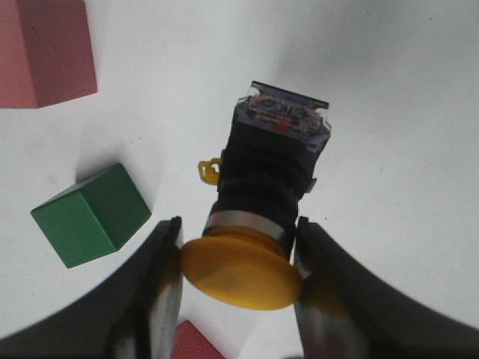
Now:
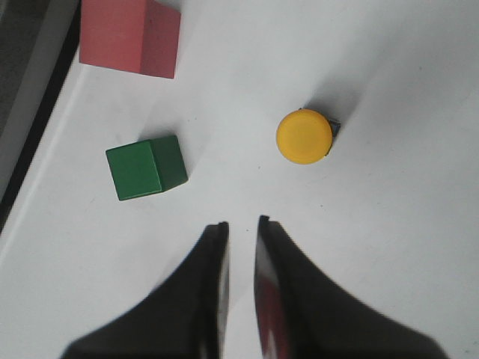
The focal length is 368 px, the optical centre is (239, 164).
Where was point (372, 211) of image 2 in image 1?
[390, 216]
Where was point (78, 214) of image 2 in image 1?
[33, 273]
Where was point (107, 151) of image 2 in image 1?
[33, 211]
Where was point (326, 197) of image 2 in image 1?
[329, 208]
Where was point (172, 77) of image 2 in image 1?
[95, 90]
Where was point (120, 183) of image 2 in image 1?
[61, 249]
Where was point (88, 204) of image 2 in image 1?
[40, 260]
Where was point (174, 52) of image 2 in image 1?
[88, 58]
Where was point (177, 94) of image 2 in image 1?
[108, 111]
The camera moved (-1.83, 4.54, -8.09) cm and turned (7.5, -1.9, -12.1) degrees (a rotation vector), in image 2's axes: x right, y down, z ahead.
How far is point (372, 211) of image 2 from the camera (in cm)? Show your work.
In image 1: (390, 216)
Lens distortion: small
Without the rotation = (390, 216) rotated by (-7.5, 1.9, 12.1) degrees = (390, 301)
Shift in y = 301 − 211 = 90 px
Pixels from centre = 301 − 164 = 137 px
Depth = (focal length × move down − pixels from centre × move ahead) / shift = (368 × 4.54 − 137 × (-8.09)) / 90 = (1670.72 − (-1108.33)) / 90 = 2779.05 / 90 = 30.9 cm
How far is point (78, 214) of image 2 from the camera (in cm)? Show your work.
In image 1: (33, 273)
Lens distortion: small
Without the rotation = (33, 273) rotated by (-7.5, 1.9, 12.1) degrees = (17, 278)
Shift in y = 278 − 214 = 64 px
Pixels from centre = 278 − 164 = 114 px
Depth = (focal length × move down − pixels from centre × move ahead) / shift = (368 × 4.54 − 114 × (-8.09)) / 64 = (1670.72 − (-922.26)) / 64 = 2592.98 / 64 = 40.5 cm
